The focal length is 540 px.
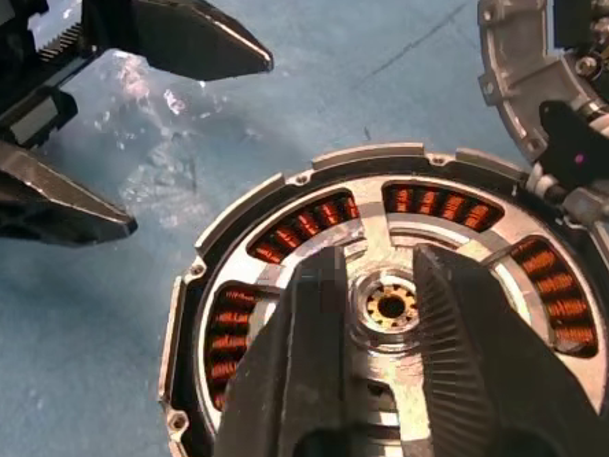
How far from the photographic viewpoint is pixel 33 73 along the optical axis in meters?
0.180

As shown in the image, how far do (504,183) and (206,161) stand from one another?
11.7 centimetres

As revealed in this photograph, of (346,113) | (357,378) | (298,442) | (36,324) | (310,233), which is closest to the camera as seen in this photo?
(298,442)

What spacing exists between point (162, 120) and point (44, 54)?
0.050 metres

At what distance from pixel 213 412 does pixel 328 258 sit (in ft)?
0.111

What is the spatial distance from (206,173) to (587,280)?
0.134 metres

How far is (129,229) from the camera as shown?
13.1cm

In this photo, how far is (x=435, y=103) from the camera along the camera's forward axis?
0.649 feet

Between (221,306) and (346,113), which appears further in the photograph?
(346,113)

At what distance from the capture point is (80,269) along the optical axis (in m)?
0.179

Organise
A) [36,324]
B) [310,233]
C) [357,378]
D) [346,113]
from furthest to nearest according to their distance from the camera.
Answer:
1. [346,113]
2. [36,324]
3. [310,233]
4. [357,378]

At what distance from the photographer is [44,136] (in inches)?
7.27

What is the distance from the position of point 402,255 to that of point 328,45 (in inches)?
5.85

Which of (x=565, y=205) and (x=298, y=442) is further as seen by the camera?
(x=565, y=205)

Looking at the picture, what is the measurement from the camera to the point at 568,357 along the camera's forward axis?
3.65 inches

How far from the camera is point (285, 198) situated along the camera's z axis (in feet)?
0.391

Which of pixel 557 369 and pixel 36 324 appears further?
pixel 36 324

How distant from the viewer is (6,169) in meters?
0.128

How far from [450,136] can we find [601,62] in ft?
0.259

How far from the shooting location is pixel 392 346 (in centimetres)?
9.9

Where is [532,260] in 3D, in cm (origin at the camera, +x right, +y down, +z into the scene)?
(4.5, 0.6, 10.6)

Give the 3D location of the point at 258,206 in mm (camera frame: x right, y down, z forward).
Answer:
(-10, -5, 118)

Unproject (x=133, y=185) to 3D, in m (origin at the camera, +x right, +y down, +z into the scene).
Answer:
(-0.062, -0.016, 0.198)
